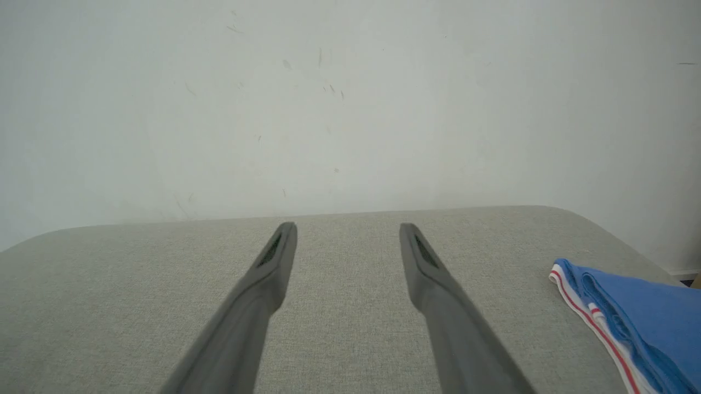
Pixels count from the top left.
How far apart, point to point, are the surface at (308, 202) and the surface at (75, 17)?
About 55.6 cm.

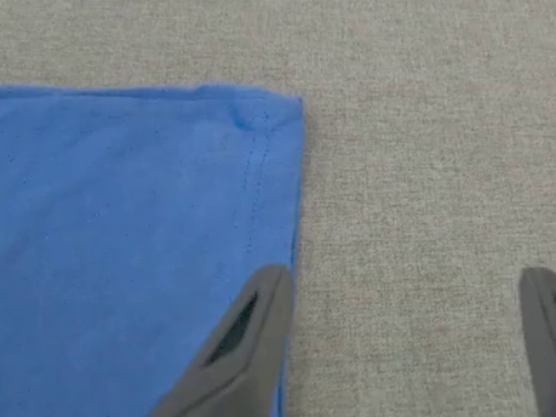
How far apart, point to point, are the surface at (22, 161) and the surface at (177, 3)?
About 9.7 cm.

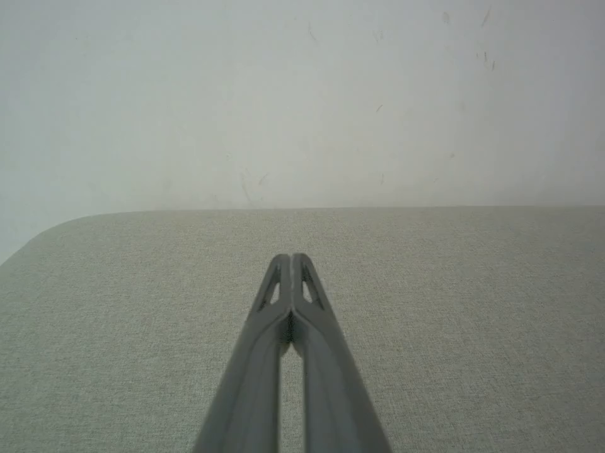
How far apart, point to point, are the surface at (169, 163) and the surface at (103, 229)?
About 18.3 cm.

